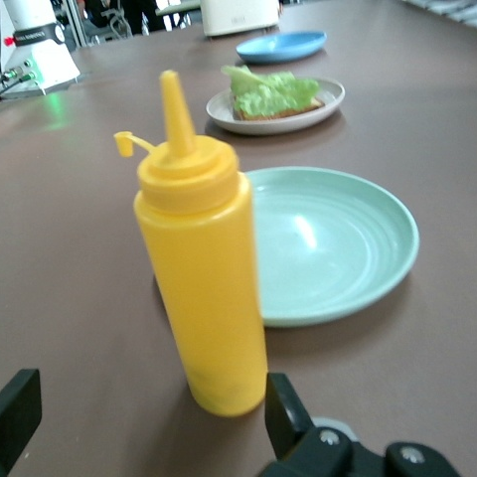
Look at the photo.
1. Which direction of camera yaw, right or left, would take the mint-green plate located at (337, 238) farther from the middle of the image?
Left
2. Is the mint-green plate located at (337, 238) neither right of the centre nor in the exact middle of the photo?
No
